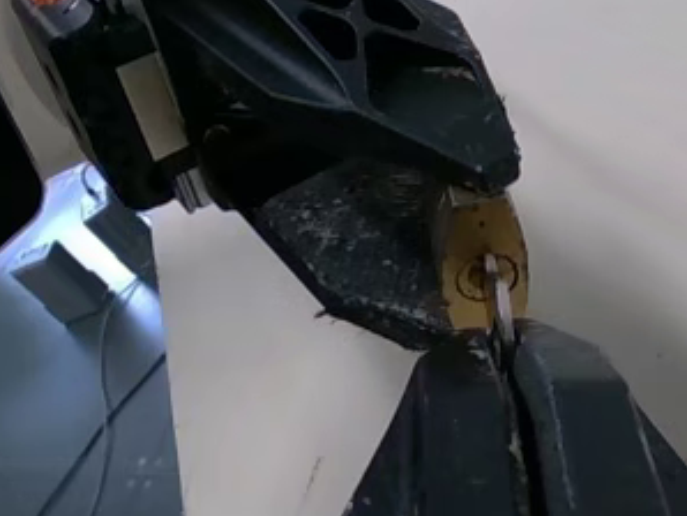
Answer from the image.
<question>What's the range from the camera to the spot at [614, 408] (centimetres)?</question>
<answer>7.3</answer>
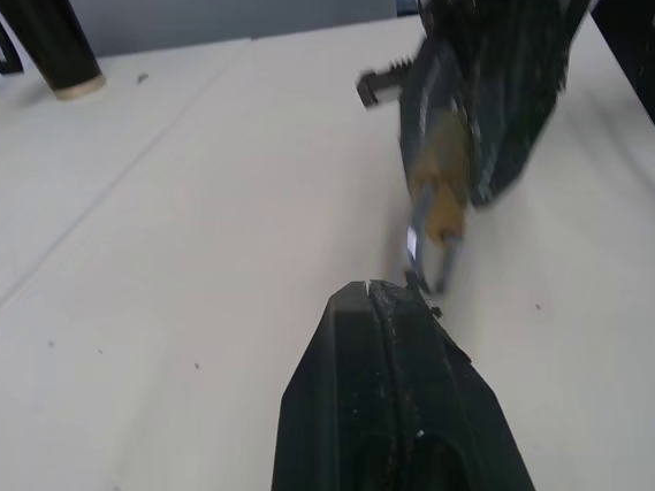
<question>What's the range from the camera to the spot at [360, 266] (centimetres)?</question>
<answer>22.6</answer>
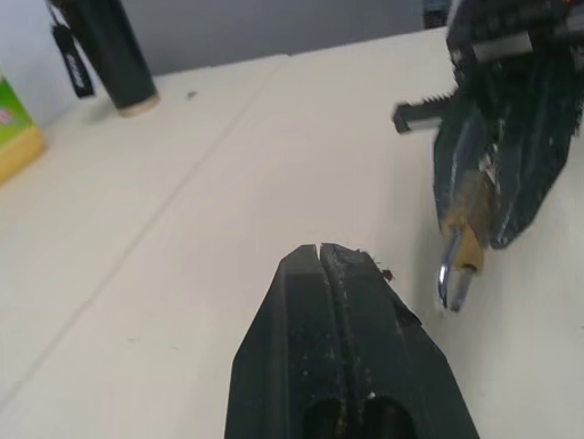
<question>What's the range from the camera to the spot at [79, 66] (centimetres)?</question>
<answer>53.6</answer>
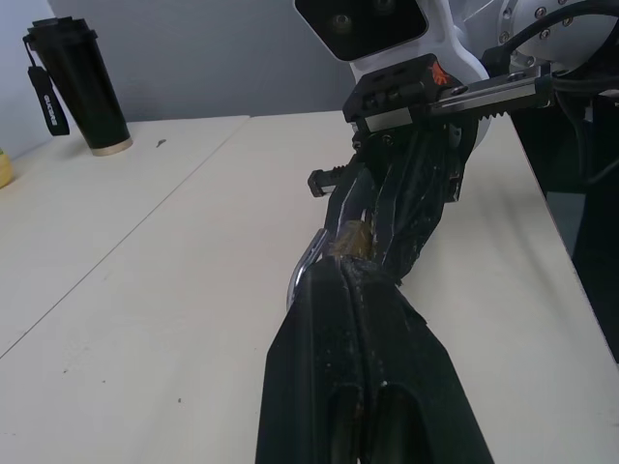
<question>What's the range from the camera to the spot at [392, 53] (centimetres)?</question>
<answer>15.7</answer>
